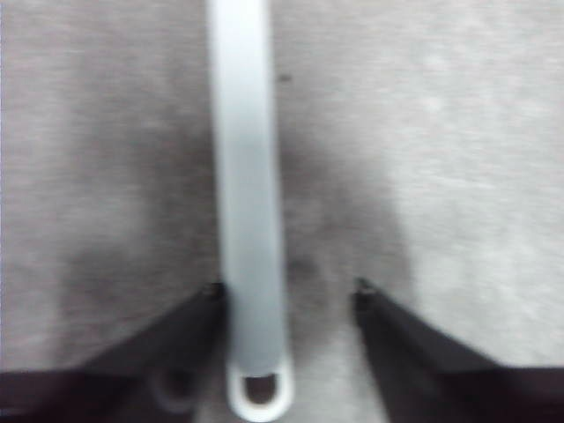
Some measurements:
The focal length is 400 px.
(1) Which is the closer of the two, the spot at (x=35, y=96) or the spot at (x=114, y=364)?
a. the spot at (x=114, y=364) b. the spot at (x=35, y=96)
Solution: a.
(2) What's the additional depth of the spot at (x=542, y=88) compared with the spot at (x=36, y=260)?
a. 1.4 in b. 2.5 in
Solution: b.
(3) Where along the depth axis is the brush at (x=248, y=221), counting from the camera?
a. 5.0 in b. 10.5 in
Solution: a.
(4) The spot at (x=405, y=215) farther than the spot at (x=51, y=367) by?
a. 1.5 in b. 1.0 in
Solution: a.
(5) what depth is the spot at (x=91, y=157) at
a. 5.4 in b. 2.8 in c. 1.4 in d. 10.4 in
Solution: a.
